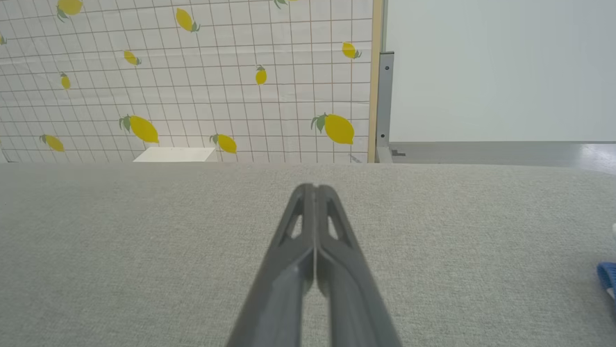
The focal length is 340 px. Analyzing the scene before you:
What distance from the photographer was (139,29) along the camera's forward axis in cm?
86.8

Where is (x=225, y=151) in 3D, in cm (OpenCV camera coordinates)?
(-24.8, -6.5, 103.3)

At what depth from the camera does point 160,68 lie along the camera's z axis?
0.917 metres

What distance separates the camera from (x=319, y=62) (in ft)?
2.829

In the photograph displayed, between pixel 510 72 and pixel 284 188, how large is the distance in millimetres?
905

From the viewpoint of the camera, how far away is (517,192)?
38.1 centimetres

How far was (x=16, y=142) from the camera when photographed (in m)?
1.109

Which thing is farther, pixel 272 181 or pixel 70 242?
pixel 272 181

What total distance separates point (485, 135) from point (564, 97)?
238 mm

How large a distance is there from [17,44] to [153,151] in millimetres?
475

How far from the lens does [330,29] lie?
81.9 centimetres

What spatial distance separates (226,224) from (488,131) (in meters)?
1.009

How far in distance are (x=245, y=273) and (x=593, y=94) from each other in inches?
46.49

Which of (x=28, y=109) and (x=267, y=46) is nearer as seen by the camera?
(x=267, y=46)

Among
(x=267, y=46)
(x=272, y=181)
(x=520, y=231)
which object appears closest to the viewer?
(x=520, y=231)

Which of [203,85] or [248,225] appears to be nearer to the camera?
[248,225]

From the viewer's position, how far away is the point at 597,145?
42.34 inches

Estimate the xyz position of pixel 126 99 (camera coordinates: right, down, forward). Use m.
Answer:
(-0.525, -0.216, 0.977)

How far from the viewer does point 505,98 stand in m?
1.031

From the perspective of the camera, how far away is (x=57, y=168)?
0.494 meters

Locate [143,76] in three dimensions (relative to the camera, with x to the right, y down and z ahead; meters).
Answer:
(-0.457, -0.269, 0.936)

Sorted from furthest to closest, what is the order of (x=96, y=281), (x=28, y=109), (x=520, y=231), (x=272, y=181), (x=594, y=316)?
(x=28, y=109) → (x=272, y=181) → (x=520, y=231) → (x=96, y=281) → (x=594, y=316)

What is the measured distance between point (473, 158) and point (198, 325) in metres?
1.103
